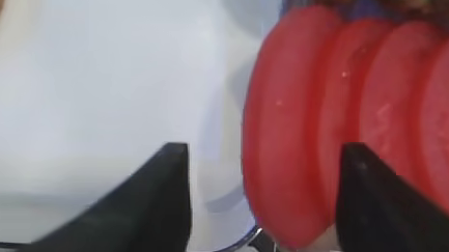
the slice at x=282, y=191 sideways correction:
0.6 centimeters to the right
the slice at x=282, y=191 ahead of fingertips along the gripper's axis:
3.0 centimeters
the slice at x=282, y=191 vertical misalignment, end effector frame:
2.4 centimeters down
